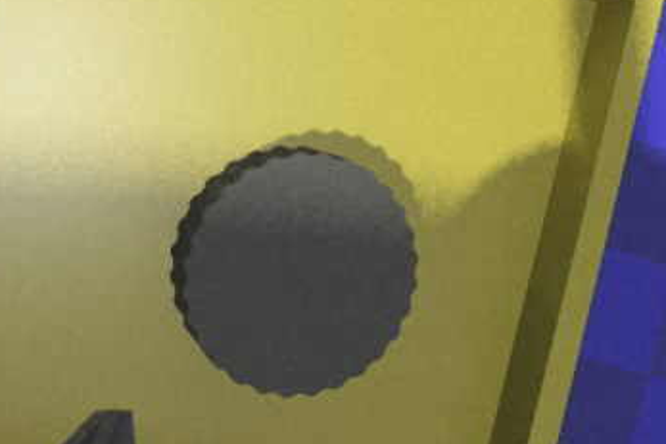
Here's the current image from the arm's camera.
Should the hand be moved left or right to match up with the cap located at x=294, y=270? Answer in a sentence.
Compared with the jaws, the cap located at x=294, y=270 is off to the left.
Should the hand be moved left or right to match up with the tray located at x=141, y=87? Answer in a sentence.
Compared with the jaws, the tray located at x=141, y=87 is off to the left.
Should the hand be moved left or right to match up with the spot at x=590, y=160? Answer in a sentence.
Compared with the jaws, the spot at x=590, y=160 is off to the right.
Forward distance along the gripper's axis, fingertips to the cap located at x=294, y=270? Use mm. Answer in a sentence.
The approach-axis offset between the TCP and the cap located at x=294, y=270 is 53 millimetres.
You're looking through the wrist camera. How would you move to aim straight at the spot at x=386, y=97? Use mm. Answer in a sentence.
Lining up the fingers on the spot at x=386, y=97 means moving them 7 millimetres to the left and 19 millimetres up.
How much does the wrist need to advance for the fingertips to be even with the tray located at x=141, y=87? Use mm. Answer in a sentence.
The axial distance from the jaws to the tray located at x=141, y=87 is 67 millimetres.
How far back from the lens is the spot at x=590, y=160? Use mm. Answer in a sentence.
Looking through the camera, the spot at x=590, y=160 is about 234 millimetres away.
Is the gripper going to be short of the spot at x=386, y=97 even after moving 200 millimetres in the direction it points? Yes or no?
no
